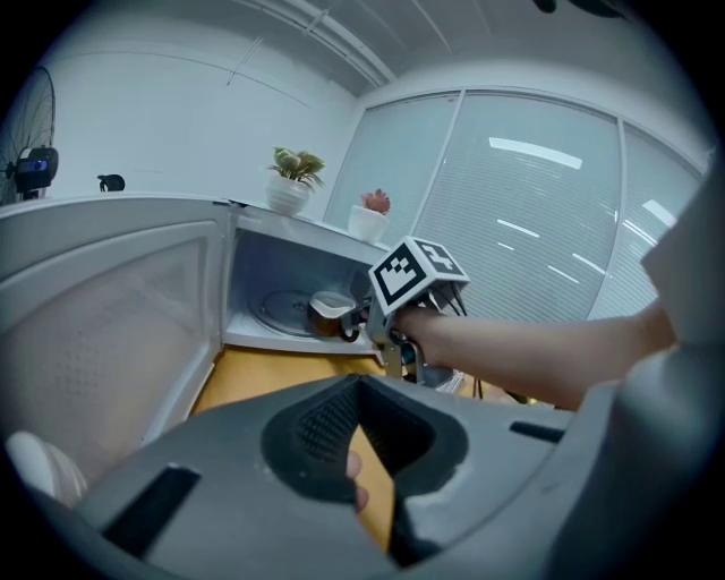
- At what distance from the camera does pixel [246, 267] appear (m)? Reply in plain English.
- The depth is 0.410 metres.
- Give me the depth of pixel [488, 173]. Measure in m. Reply in plain English.
- 0.736 metres from the camera.
- whats closer to the camera pixel [452, 215] or pixel [417, 192]
Reply in plain English.
- Pixel [452, 215] is in front.
- In terms of depth, which comes first from the camera: pixel [425, 206] or pixel [370, 146]? Reply in plain English.
- I'd say pixel [425, 206].
